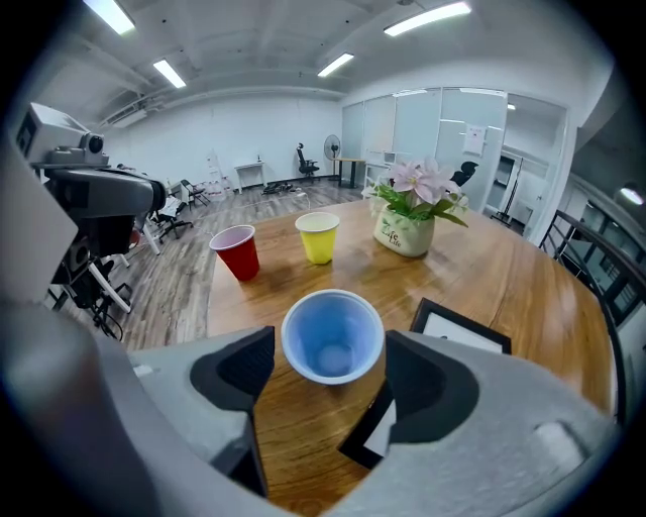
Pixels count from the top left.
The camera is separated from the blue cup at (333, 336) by 13.2 cm.
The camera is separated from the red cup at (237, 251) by 21.1 cm.
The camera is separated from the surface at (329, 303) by 12.6 cm.
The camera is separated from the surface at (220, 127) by 296.5 cm.
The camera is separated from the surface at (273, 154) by 400.0 cm.
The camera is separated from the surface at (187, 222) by 225.2 cm.
